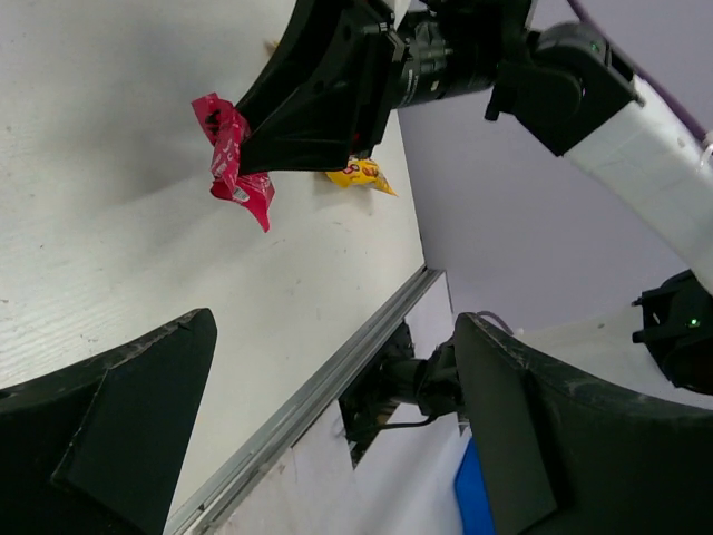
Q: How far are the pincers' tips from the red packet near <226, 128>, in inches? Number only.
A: 6.8
